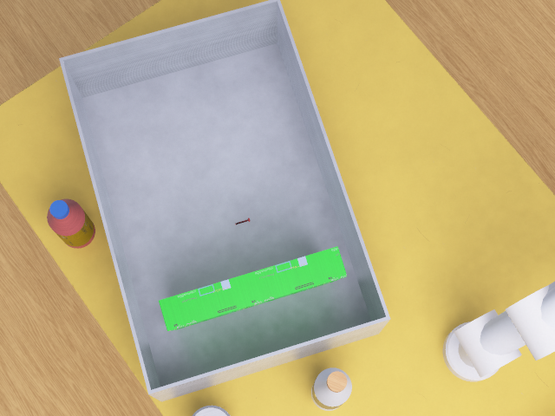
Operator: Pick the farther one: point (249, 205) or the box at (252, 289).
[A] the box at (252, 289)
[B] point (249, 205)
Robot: [B] point (249, 205)
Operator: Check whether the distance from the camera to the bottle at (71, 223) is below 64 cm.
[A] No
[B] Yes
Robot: [A] No
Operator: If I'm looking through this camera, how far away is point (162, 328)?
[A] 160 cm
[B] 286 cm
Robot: [A] 160 cm
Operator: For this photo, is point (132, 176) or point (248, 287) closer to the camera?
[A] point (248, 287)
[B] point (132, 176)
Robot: [A] point (248, 287)
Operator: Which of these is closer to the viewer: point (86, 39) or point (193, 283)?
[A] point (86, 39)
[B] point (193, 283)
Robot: [B] point (193, 283)
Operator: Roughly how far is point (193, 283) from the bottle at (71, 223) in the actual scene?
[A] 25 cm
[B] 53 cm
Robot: [A] 25 cm
